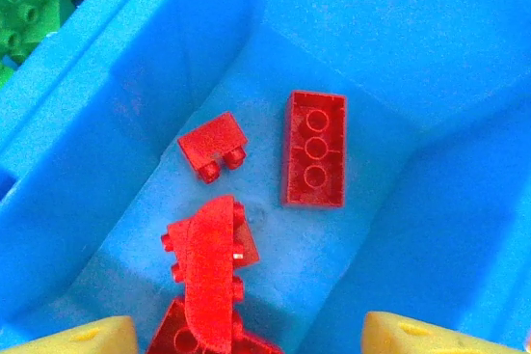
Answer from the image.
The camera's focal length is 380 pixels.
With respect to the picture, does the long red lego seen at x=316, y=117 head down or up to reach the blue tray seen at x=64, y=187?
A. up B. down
B. down
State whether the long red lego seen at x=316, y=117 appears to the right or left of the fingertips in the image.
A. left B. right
B. right
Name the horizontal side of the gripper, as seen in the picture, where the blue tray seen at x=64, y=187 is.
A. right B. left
B. left
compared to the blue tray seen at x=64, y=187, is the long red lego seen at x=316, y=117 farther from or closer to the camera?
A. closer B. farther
B. farther
